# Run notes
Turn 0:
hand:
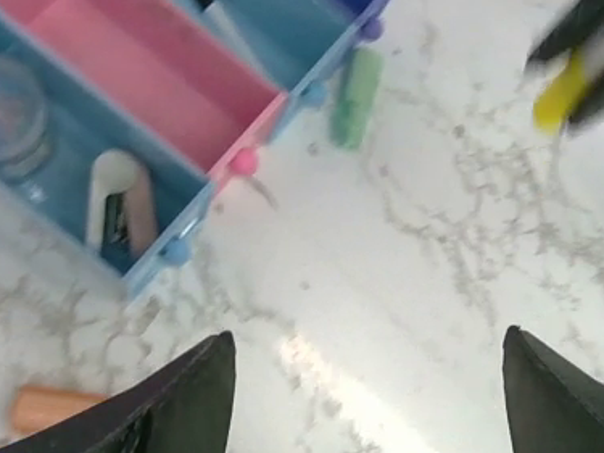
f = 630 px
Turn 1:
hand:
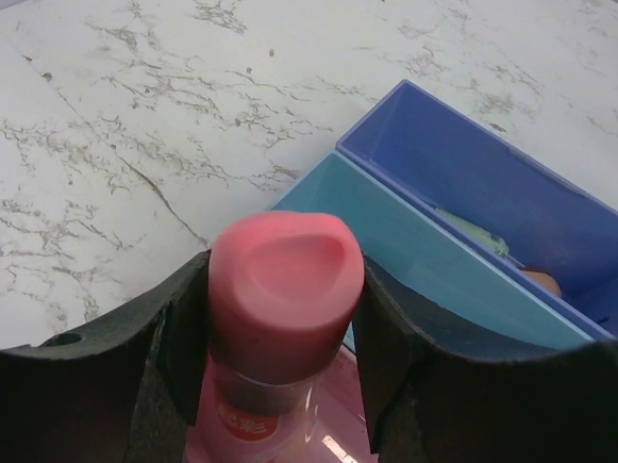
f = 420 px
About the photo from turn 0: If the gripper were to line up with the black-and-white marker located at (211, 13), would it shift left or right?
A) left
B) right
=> A
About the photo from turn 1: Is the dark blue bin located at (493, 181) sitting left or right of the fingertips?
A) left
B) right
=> B
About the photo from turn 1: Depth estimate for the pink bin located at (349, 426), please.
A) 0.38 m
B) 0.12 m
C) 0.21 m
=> C
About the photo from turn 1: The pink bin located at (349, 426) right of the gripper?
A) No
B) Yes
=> B
